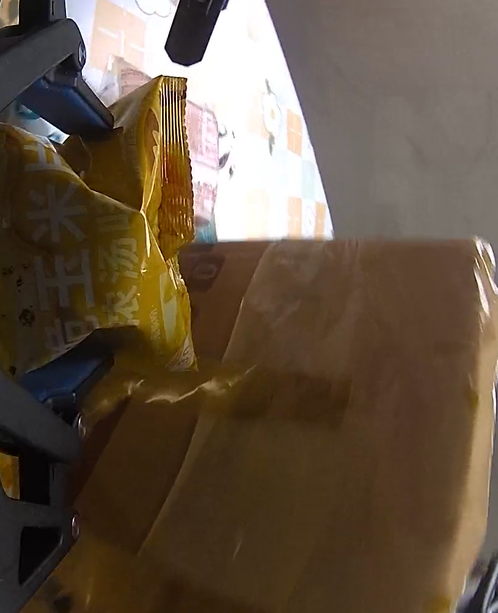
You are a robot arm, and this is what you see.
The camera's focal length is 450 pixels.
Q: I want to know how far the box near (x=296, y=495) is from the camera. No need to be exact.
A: About 0.18 meters.
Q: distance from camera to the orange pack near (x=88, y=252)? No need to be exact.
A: About 0.10 meters.
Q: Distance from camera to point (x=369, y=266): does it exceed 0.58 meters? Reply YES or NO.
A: NO.
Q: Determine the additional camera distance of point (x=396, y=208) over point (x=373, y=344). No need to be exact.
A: About 0.92 meters.
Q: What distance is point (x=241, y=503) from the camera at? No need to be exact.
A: About 0.18 meters.
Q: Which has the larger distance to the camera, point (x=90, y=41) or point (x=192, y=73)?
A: Point (x=192, y=73).
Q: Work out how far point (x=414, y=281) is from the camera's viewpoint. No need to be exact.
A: About 0.24 meters.
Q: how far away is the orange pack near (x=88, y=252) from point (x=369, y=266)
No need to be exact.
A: About 0.19 meters.
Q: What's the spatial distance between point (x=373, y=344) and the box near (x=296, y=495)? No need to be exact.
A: About 0.08 meters.
